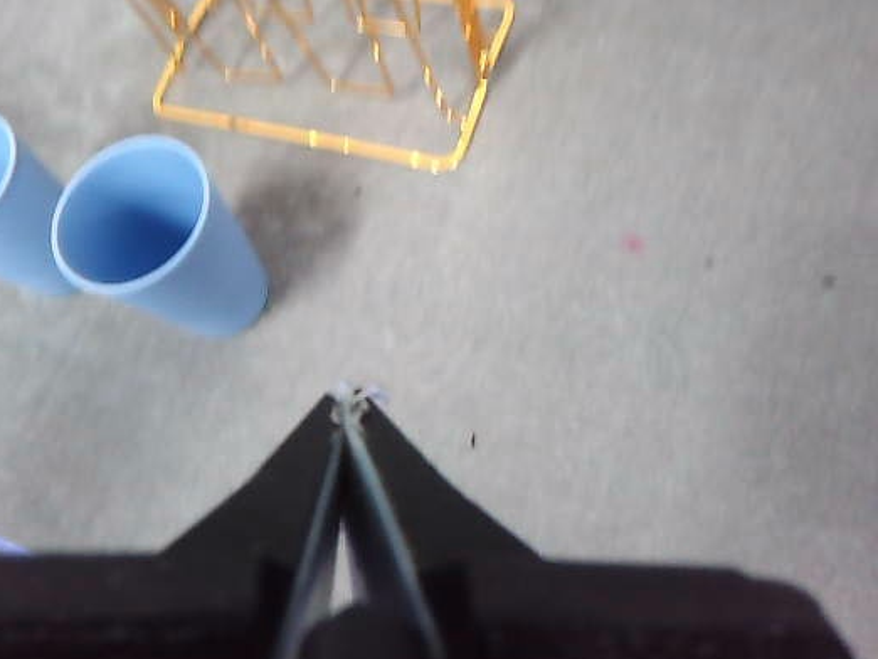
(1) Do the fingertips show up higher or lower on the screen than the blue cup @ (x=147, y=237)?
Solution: Lower
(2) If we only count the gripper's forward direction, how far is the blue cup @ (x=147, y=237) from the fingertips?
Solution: Roughly 288mm
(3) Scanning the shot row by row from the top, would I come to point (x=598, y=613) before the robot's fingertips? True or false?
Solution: False
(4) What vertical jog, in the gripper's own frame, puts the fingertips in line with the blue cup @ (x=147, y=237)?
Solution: 68mm down
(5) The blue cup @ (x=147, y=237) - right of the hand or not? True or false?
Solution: False
